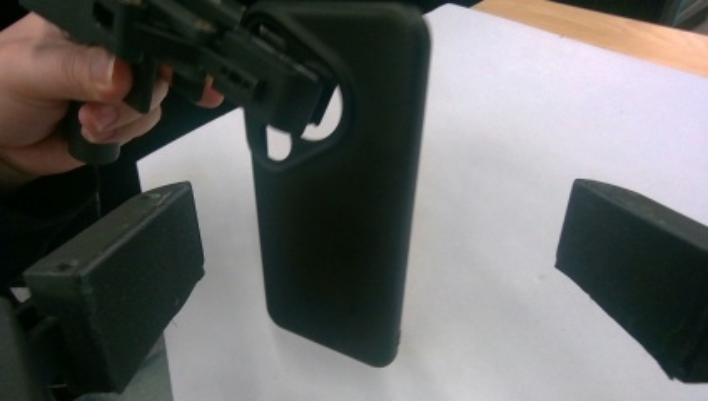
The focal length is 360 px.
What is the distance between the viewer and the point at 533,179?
11.39 inches

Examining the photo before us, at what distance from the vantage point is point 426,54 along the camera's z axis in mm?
126

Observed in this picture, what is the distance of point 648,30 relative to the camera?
1.361ft

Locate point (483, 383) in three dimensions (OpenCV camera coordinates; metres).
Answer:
(0.073, 0.103, 0.203)

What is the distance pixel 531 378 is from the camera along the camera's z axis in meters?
0.198

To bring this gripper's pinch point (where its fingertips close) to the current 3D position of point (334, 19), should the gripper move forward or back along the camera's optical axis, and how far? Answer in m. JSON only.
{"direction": "forward", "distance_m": 0.020}

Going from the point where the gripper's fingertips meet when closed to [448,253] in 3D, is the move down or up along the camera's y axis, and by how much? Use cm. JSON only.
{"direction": "down", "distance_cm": 3.2}

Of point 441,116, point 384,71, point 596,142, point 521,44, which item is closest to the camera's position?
point 384,71

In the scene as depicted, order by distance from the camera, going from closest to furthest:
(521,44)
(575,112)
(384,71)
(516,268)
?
(384,71) < (516,268) < (575,112) < (521,44)

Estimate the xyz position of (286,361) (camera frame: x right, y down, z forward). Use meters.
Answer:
(-0.044, 0.107, 0.240)

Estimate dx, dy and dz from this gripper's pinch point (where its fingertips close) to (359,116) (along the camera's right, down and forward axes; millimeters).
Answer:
(-6, -39, 28)

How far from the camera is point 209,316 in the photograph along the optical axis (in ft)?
0.916

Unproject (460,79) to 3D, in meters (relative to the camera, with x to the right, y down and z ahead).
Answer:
(0.120, -0.136, 0.407)

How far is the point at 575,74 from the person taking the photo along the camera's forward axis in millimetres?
363

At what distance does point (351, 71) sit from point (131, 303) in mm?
106

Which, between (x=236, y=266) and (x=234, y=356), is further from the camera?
(x=236, y=266)

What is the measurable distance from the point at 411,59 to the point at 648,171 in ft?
0.806

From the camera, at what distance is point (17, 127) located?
0.164 metres

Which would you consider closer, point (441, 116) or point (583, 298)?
point (583, 298)

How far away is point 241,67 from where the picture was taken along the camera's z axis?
0.134 m

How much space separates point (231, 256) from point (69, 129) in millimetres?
164

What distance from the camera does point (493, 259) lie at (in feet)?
0.824

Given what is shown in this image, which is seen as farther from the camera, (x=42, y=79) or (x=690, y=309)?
(x=42, y=79)

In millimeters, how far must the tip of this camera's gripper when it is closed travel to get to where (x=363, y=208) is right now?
44

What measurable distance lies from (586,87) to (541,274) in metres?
0.216

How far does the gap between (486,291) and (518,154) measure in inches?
5.32
